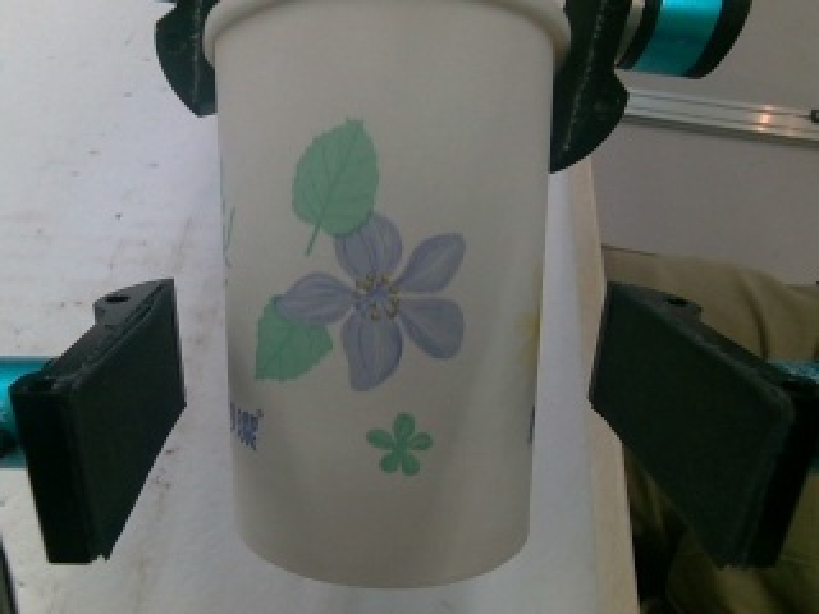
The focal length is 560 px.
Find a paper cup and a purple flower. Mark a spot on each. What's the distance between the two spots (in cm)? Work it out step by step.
Paper cup: pixel (385, 95), depth ~ 6.8 cm
Purple flower: pixel (385, 310), depth ~ 7.7 cm
Offset across the image ~ 2.7 cm
Depth offset = 7.7 - 6.8 = 0.9 cm
Distance = sqrt(offset across the image**2 + depth offset**2) = sqrt(2.7**2 + 0.9**2) = 2.8 cm
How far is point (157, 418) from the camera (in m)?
0.095
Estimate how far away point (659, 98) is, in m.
1.039
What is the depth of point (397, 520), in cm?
8.7
